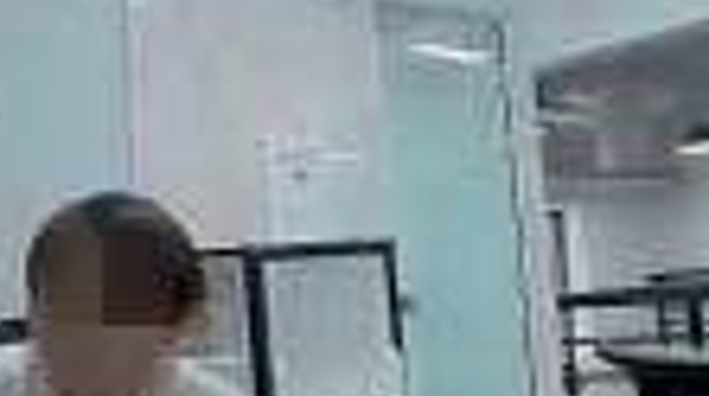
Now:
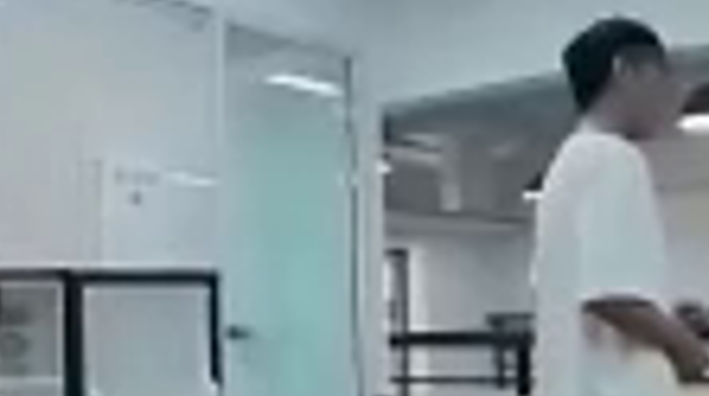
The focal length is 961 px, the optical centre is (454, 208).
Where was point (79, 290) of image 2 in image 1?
[259, 266]
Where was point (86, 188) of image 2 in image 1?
[250, 171]
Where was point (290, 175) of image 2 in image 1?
[445, 145]
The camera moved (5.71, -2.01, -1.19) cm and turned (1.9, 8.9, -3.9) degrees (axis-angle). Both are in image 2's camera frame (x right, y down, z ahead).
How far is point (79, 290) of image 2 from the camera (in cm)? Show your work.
Same point in image 1: (259, 266)
Lens distortion: too large to triangulate
Estimated depth ≈ 201.1 cm
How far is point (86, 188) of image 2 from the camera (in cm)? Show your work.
Same point in image 1: (250, 171)
Lens distortion: too large to triangulate
Estimated depth ≈ 324.5 cm
